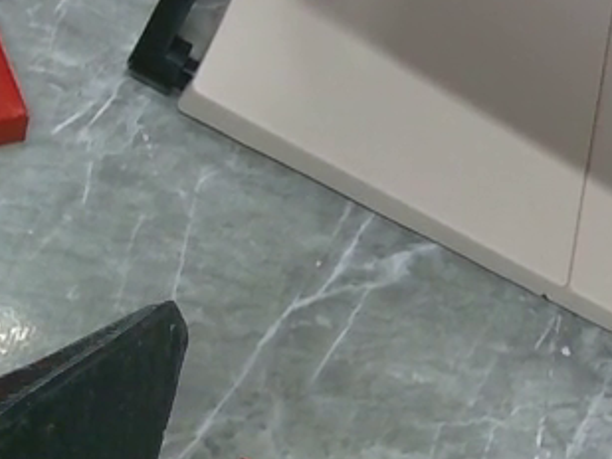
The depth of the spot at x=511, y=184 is 42.6 centimeters.
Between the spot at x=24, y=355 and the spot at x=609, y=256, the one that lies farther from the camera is the spot at x=609, y=256.
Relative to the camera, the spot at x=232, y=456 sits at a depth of 35.3 centimeters.
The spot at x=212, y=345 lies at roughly 36.2 centimeters from the camera.
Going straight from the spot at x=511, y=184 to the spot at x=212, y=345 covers 18.6 centimeters.
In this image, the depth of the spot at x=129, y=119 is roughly 37.4 centimeters.
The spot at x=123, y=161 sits 36.8 centimeters from the camera.
